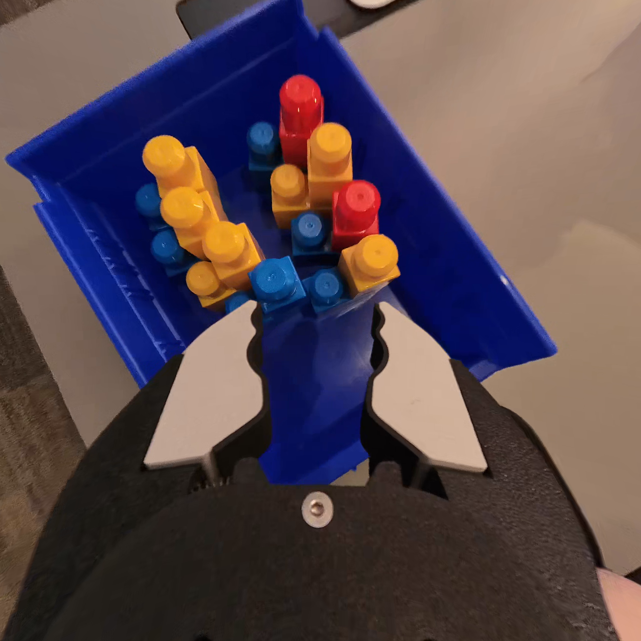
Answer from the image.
In the real scene, the grey table at pixel column 520, row 121 and the blue bin at pixel column 433, row 215 are separated by 21 cm, point to point.
In the real scene, the surface at column 1, row 317 and the surface at column 512, row 176 are separated by 156 cm, point to point.
In the real scene, the surface at column 194, row 408 and the surface at column 595, row 135 are separated by 42 cm, point to point.
